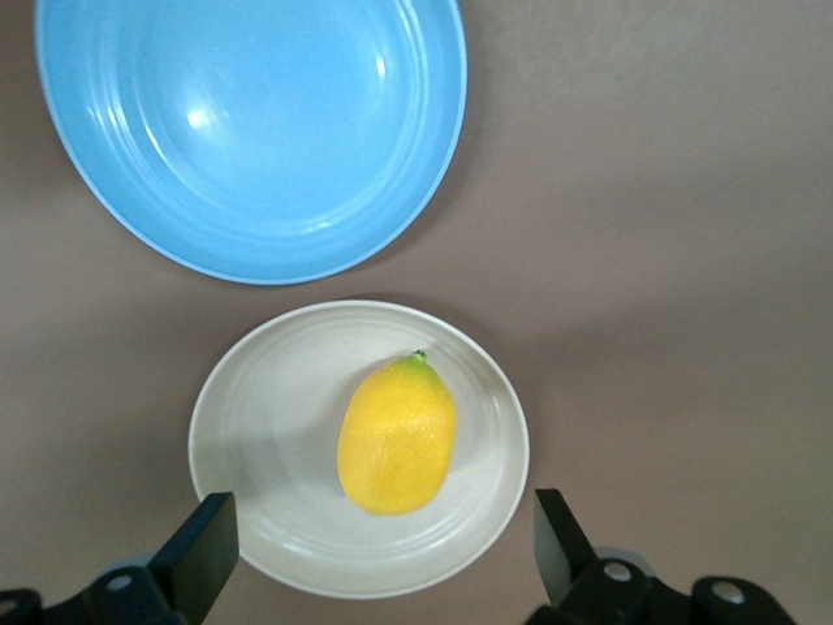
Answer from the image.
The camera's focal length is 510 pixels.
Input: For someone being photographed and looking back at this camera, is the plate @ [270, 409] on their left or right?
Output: right
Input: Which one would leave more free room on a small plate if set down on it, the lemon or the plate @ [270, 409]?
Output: the lemon
